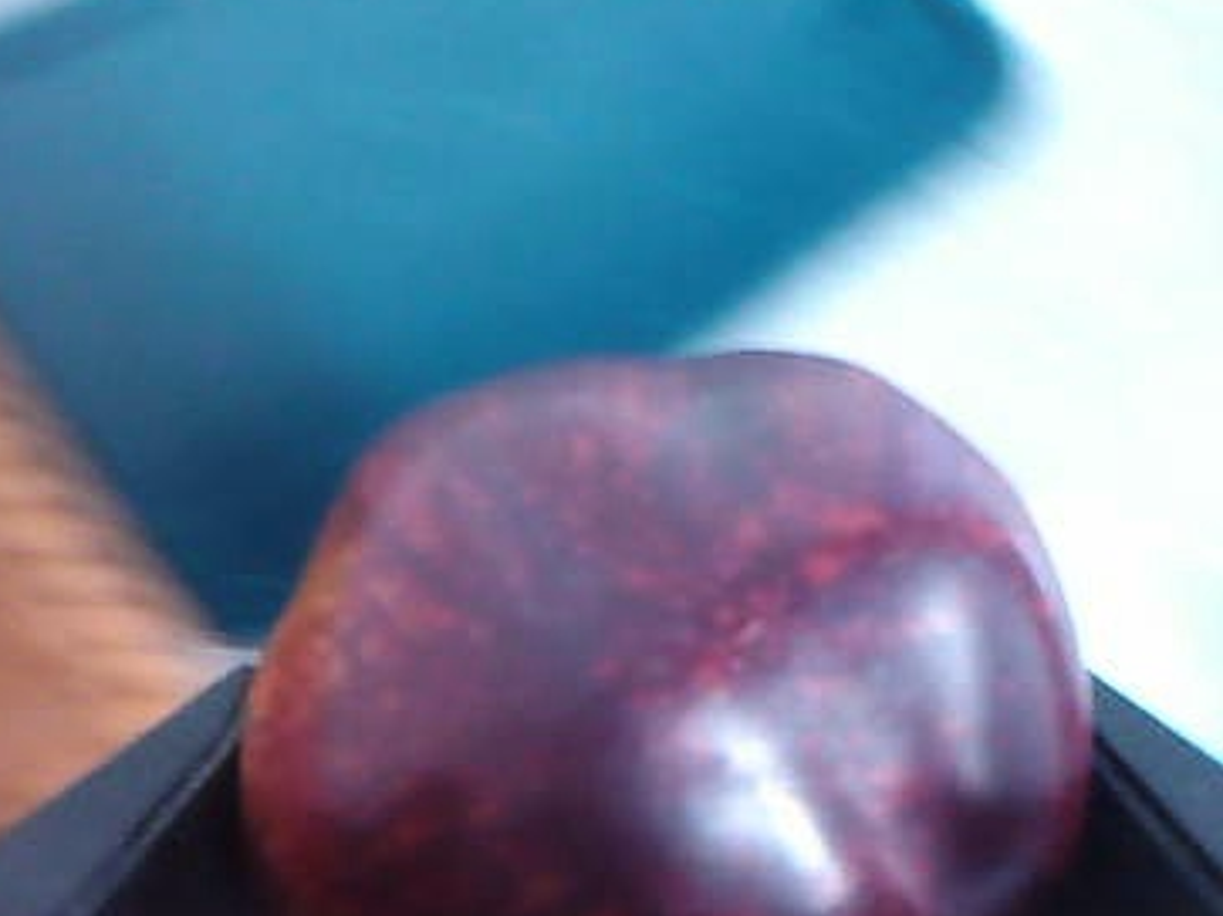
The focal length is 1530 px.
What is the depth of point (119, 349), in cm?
33.2
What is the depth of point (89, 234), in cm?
34.2
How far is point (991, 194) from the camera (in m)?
0.417
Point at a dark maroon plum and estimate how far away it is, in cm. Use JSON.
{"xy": [667, 752], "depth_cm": 8.3}
